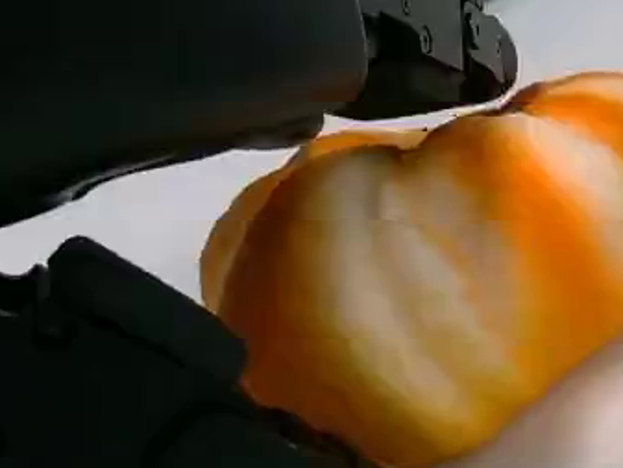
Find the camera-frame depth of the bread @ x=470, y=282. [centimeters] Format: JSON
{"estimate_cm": 11.7}
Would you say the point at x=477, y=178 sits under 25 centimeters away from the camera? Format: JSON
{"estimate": true}
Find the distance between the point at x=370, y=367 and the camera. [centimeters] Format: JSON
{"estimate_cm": 11.5}
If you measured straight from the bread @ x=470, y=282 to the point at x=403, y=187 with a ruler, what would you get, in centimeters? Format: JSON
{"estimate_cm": 1.9}
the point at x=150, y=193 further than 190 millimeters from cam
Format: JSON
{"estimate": true}
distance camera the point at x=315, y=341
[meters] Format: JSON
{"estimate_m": 0.116}
